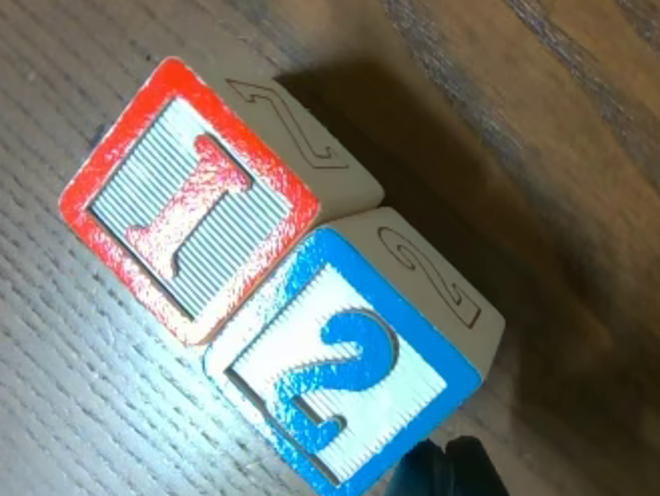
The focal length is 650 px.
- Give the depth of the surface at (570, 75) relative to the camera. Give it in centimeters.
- Around 9.9 cm.
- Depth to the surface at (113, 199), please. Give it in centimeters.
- It's about 9.4 cm away.
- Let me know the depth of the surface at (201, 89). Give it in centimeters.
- 8.8 cm from the camera.
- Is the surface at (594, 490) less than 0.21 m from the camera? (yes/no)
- yes
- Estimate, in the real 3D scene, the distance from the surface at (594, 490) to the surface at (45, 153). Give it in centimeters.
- I'd say 12.0 cm.
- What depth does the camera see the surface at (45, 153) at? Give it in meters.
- It's roughly 0.135 m from the lens.
